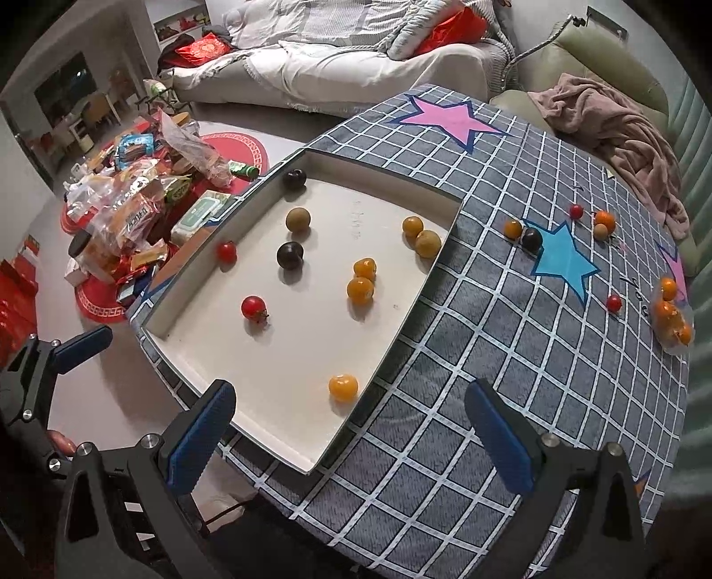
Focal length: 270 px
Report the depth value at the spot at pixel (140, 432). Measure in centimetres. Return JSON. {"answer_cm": 72.3}
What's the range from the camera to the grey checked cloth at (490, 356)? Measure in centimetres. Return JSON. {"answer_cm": 22.1}
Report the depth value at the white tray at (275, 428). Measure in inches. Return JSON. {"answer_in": 8.0}
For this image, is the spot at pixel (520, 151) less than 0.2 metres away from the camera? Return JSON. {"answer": false}
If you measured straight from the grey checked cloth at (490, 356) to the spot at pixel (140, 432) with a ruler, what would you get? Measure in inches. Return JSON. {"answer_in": 44.5}
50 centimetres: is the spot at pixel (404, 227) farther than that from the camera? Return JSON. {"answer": false}
